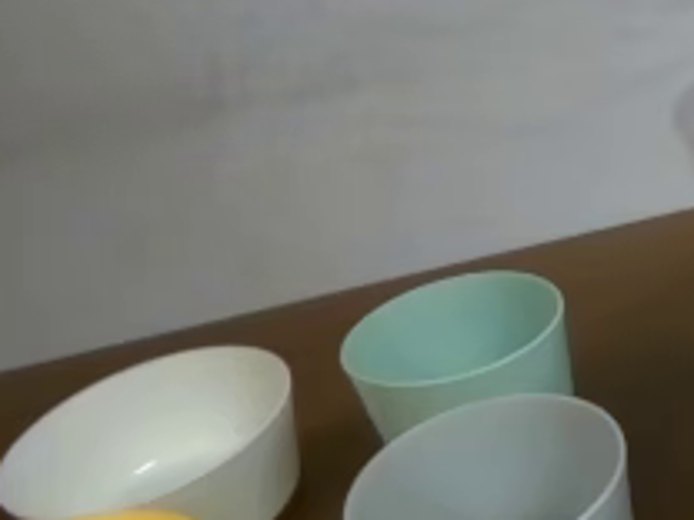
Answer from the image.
I need the actual distance from the spot at (88,248) to the spot at (482,438), not the on-screen one.
[A] 72.5 centimetres
[B] 246.3 centimetres
[C] 133.6 centimetres
[D] 39.3 centimetres
[D]
If you measured straight from the spot at (305,465) to the spot at (615,518) with a ruler, what would you get?
[A] 40.9 centimetres
[B] 23.8 centimetres
[B]
What's the camera's distance to the spot at (261,71)?
[A] 100.6 centimetres
[B] 273.5 centimetres
[C] 61.0 centimetres
[D] 165.9 centimetres
[C]
How far away from the viewer does the spot at (482,438) sit?
[A] 20.1 centimetres
[B] 31.9 centimetres
[B]
